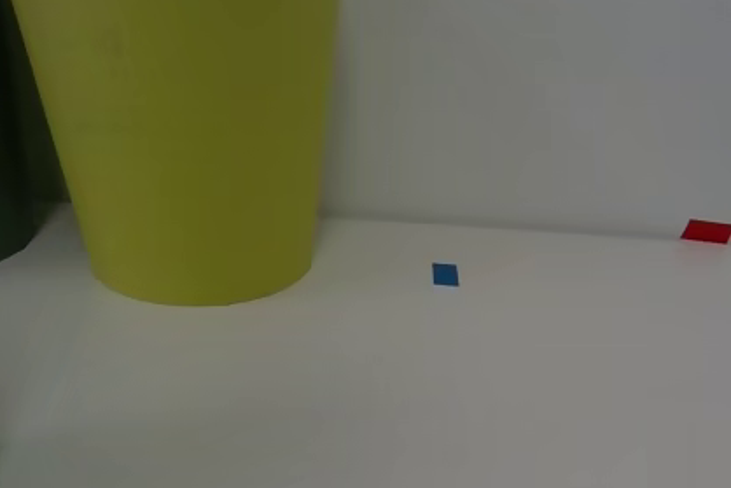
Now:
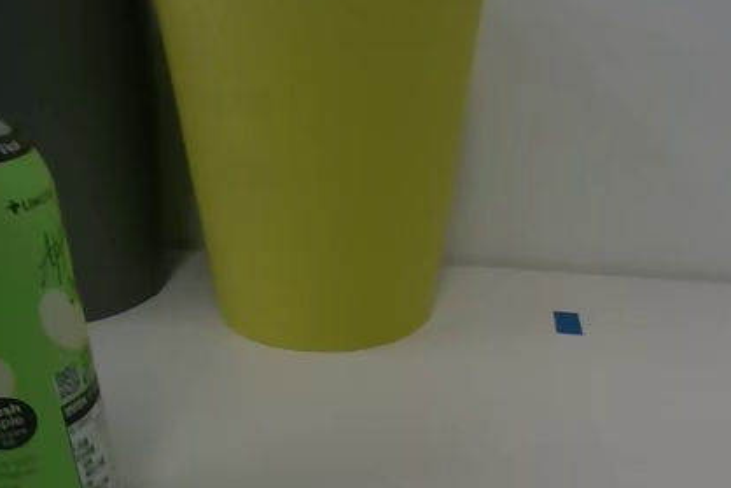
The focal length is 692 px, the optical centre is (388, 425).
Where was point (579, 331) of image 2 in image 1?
[457, 283]
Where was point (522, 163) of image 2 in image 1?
[399, 114]
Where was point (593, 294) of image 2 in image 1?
[471, 246]
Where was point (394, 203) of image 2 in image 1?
[263, 154]
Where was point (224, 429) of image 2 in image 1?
[95, 386]
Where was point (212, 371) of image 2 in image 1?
[83, 328]
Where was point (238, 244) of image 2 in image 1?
[103, 195]
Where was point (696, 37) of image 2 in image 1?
out of view
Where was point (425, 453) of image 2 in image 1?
[299, 404]
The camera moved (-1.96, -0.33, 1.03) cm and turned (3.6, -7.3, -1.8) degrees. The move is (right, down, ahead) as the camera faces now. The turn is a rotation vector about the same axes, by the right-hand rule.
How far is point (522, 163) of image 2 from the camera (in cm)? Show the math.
Same point in image 1: (399, 114)
Lens distortion: small
Without the rotation = (399, 114) rotated by (-3.6, 7.3, 1.8) degrees = (495, 164)
Shift in x = 495 - 522 = -27 px
Pixels from centre = 495 - 388 = 107 px
Depth = (focal length × move right - pixels from centre × move ahead) / shift = (692 × (-1.96) - 107 × 1.03) / (-27) = (-1356.32 - 110.21) / (-27) = -1466.53 / (-27) = 54.3 cm
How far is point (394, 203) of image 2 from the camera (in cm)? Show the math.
Same point in image 1: (263, 154)
Lens distortion: small
Without the rotation = (263, 154) rotated by (-3.6, 7.3, 1.8) degrees = (362, 204)
Shift in x = 362 - 394 = -32 px
Pixels from centre = 362 - 388 = -26 px
Depth = (focal length × move right - pixels from centre × move ahead) / shift = (692 × (-1.96) - (-26) × 1.03) / (-32) = (-1356.32 - (-26.78)) / (-32) = -1329.54 / (-32) = 41.5 cm
